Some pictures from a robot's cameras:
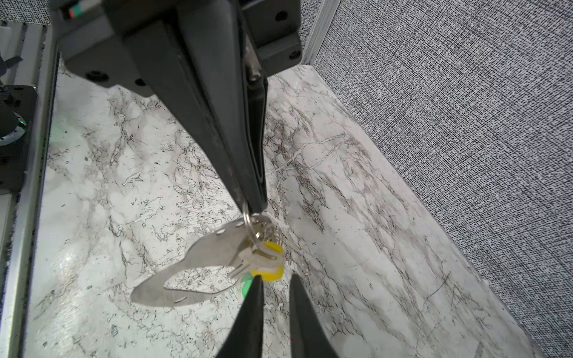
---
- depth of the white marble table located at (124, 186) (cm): 31.0
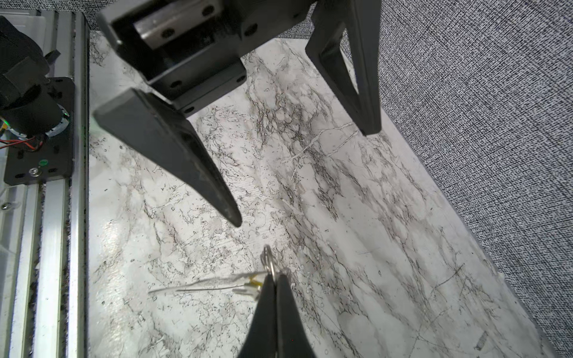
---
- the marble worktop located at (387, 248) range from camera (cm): 39.1
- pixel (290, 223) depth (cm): 36.4
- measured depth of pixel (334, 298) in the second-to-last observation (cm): 31.4
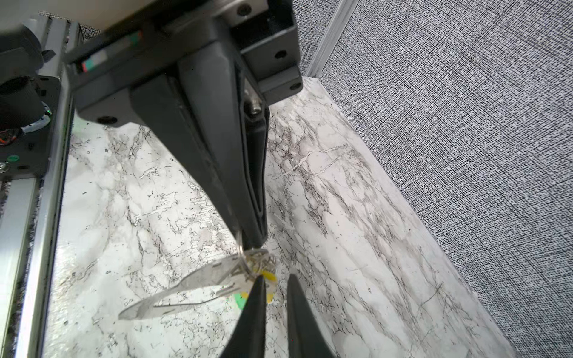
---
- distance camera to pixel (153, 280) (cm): 25.7
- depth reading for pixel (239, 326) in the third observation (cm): 6.4
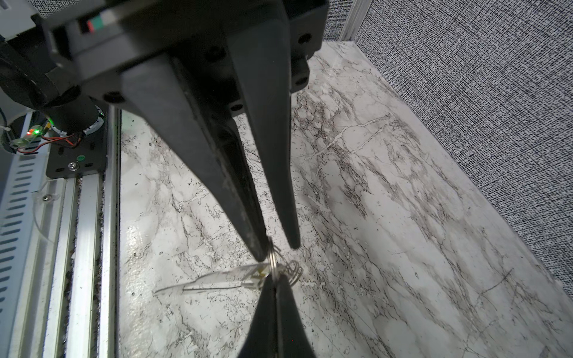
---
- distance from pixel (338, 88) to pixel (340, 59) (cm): 14.4
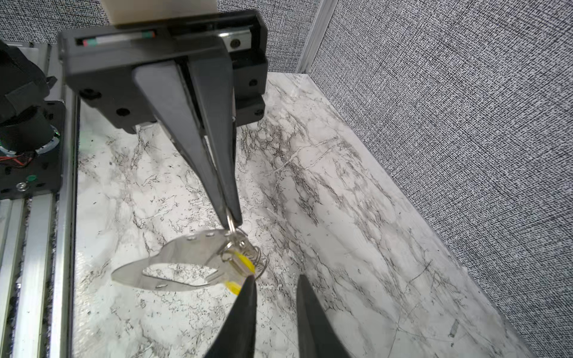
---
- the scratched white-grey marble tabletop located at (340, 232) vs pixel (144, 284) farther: scratched white-grey marble tabletop located at (340, 232)
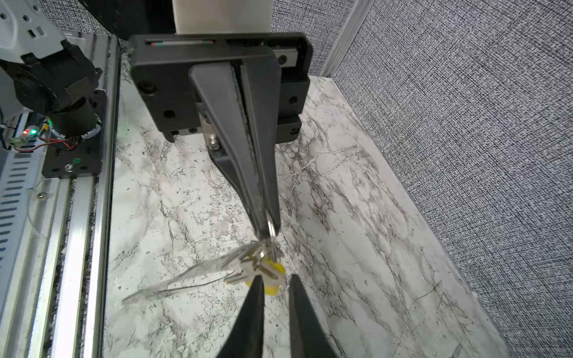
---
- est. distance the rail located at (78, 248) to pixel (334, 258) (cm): 42.5
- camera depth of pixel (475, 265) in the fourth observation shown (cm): 36.3
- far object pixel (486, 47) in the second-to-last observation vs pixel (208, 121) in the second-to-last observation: pixel (486, 47) in the second-to-last observation
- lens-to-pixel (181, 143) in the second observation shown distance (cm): 9.1
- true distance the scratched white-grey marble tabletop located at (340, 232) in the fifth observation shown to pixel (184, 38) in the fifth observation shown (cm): 42.1
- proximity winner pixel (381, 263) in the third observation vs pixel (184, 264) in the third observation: pixel (184, 264) in the third observation
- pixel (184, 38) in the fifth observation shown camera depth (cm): 10.2
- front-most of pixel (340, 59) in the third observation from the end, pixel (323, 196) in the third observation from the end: pixel (323, 196) in the third observation from the end
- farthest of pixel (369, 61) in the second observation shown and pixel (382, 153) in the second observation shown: pixel (382, 153) in the second observation shown
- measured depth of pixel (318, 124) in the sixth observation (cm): 63.1
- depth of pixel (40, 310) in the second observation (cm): 23.8
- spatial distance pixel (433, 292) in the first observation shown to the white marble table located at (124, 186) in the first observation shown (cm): 56.8
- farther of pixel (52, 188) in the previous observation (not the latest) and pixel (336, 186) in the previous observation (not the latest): pixel (336, 186) in the previous observation (not the latest)
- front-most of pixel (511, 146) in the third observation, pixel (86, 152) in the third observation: pixel (86, 152) in the third observation
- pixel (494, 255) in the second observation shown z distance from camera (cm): 46.1
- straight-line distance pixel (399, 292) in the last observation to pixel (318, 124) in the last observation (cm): 44.8
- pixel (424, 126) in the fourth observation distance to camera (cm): 57.6
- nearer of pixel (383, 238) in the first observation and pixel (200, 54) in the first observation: pixel (200, 54) in the first observation
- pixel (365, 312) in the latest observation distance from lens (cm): 37.2
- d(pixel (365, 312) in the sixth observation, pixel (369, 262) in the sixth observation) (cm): 9.2
